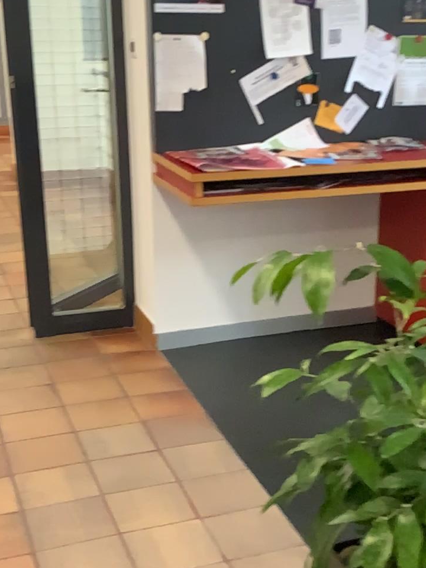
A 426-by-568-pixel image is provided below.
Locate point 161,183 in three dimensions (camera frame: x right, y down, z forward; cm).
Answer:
(-20, -41, 387)

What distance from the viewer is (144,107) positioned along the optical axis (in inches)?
155

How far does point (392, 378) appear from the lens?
1.53m

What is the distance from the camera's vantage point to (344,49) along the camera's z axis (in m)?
4.13

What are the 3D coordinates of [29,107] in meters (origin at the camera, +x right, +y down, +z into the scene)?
(-0.79, -0.76, 4.18)

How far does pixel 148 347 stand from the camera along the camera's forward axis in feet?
14.1

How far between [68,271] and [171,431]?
1646 mm

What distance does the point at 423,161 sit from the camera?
393cm

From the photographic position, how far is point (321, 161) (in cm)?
391

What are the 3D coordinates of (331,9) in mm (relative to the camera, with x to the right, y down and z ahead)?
(505, -1169, 4061)

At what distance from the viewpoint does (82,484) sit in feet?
10.1

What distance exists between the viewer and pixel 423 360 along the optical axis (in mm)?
1616

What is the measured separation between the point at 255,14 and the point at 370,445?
2.76 m

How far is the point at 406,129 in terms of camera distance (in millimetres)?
4282
